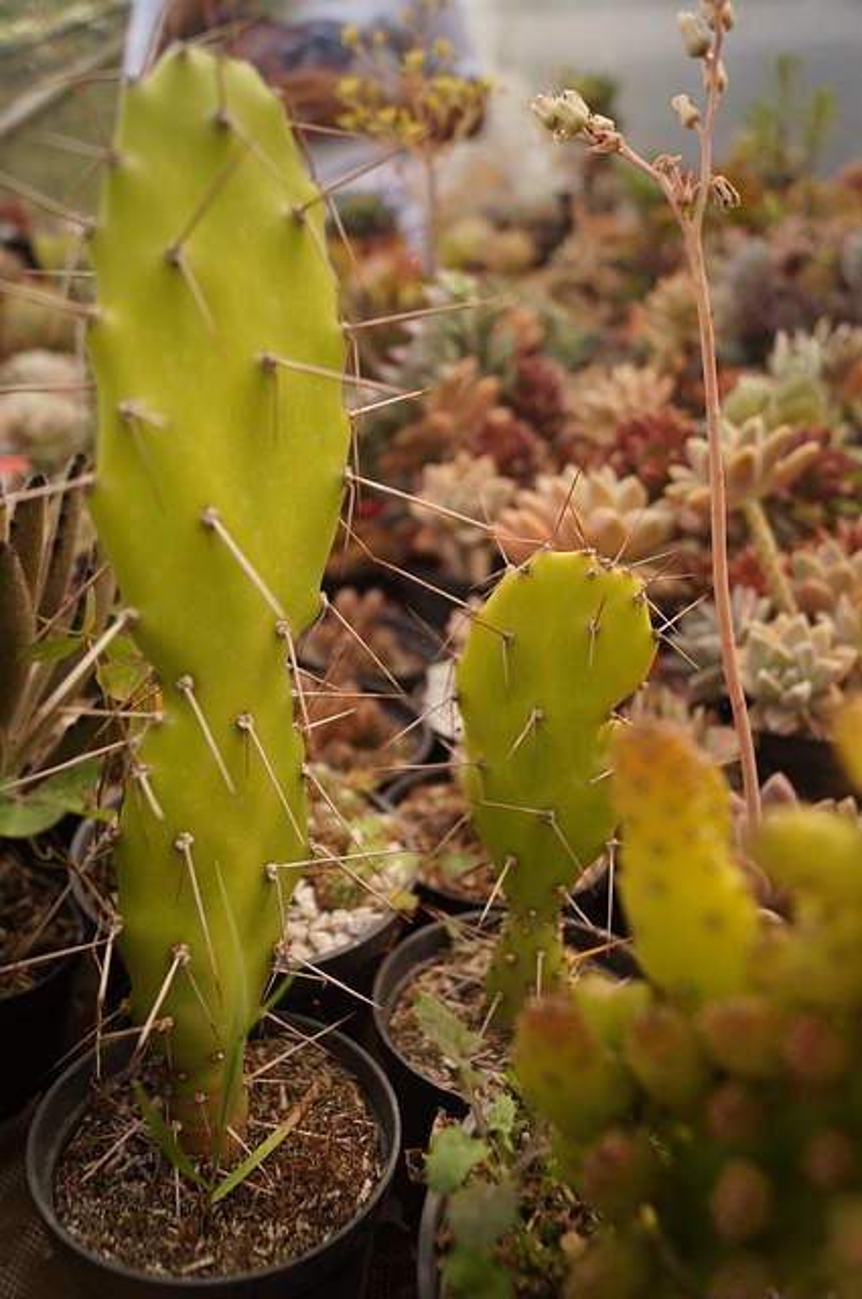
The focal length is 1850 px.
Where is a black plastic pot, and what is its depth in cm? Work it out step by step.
Position in the image: (392, 1058)
Edge pixels: (406, 938), (416, 1145)
Span in pixels = √((416 − 406)² + (1145 − 938)²) = 207 px
Real span ≈ 6.3 cm
Distance = focal length × real span / span in pixels = 1850 × 6.3 / 207 = 56.3 cm
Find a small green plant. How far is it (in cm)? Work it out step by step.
Position in the image: (785, 128)
Edge pixels: (767, 187), (800, 63)
Span in pixels = √((800 − 767)² + (187 − 63)²) = 128 px
Real span ≈ 10.6 cm
Distance = focal length × real span / span in pixels = 1850 × 10.6 / 128 = 153.2 cm
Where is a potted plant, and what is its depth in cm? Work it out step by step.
Position in the image: (211, 626)
Edge pixels: (211, 57), (222, 1285)
Span in pixels = √((222 − 211)² + (1285 − 57)²) = 1228 px
Real span ≈ 29.3 cm
Distance = focal length × real span / span in pixels = 1850 × 29.3 / 1228 = 44.1 cm
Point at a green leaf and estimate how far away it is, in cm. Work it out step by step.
Position in the image: (238, 1017)
Edge pixels: (218, 863), (222, 1133)
Span in pixels = √((222 − 218)² + (1133 − 863)²) = 270 px
Real span ≈ 6.6 cm
Distance = focal length × real span / span in pixels = 1850 × 6.6 / 270 = 45.2 cm
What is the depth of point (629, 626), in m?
0.508
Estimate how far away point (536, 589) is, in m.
0.509
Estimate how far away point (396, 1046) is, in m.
0.569
